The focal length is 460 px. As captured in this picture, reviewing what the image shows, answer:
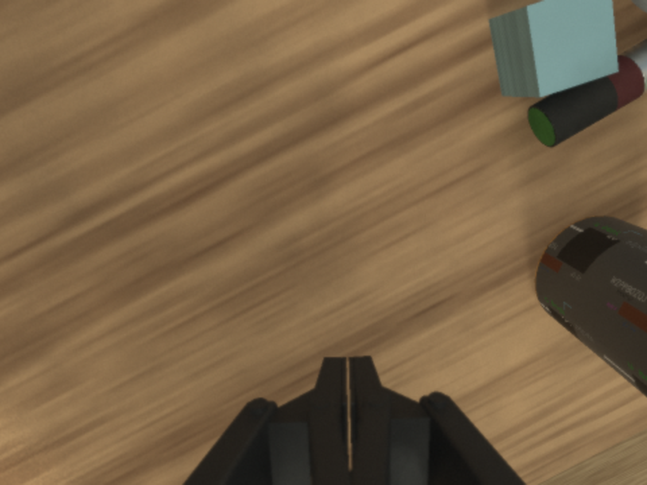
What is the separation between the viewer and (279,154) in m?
0.176

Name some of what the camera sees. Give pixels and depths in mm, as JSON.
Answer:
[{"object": "block", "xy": [553, 46], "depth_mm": 144}, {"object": "battery", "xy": [620, 86], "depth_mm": 160}]

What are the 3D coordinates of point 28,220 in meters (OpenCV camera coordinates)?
(-0.107, -0.008, 0.177)

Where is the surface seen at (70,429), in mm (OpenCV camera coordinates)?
(-108, 80, 206)

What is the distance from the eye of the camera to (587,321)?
16.3 centimetres

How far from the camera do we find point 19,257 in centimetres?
18.1

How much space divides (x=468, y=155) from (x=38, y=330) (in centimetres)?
18.6

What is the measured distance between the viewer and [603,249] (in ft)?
0.544

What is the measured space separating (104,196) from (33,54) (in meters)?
0.051

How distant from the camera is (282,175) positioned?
0.587 feet

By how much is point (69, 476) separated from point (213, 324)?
0.324 ft

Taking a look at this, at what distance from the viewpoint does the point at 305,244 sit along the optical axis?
18.8 cm

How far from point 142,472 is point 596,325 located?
0.205 meters

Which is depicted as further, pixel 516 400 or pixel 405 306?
pixel 516 400

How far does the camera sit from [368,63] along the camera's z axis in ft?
0.552

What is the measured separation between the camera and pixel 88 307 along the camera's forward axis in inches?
7.46
